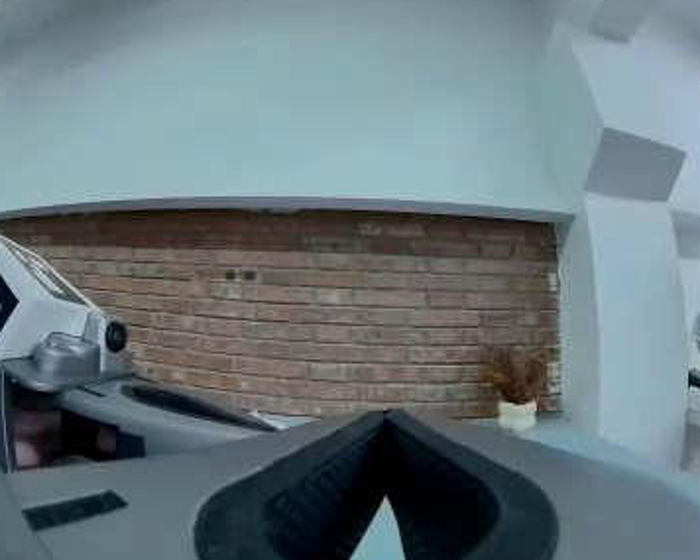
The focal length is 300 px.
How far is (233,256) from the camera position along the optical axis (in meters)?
0.999

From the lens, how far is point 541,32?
907mm

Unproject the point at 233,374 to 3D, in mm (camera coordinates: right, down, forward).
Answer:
(-386, 309, 939)

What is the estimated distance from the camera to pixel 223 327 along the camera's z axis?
3.166 ft

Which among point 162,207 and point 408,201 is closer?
point 408,201

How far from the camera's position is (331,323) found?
94.1 cm

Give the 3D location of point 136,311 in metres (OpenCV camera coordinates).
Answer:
(-0.792, 0.120, 1.000)

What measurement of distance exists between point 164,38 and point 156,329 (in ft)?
4.220

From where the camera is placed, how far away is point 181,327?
38.46 inches

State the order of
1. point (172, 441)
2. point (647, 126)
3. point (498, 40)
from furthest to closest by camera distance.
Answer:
point (498, 40), point (647, 126), point (172, 441)

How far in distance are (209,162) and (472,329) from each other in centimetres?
102.5

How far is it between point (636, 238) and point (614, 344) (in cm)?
36.4

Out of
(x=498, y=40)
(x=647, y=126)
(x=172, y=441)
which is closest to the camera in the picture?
(x=172, y=441)

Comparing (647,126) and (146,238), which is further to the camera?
(146,238)

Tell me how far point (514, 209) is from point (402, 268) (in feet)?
1.333

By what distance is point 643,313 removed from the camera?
0.661m

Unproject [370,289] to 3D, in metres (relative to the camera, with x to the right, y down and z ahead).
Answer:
(0.065, 0.032, 0.947)

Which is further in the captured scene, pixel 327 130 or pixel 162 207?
pixel 162 207

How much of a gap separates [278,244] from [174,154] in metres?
0.497

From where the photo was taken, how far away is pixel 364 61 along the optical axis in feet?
3.029

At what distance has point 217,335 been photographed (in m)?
0.963

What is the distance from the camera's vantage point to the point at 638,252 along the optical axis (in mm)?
691

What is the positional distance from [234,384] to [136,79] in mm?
1321
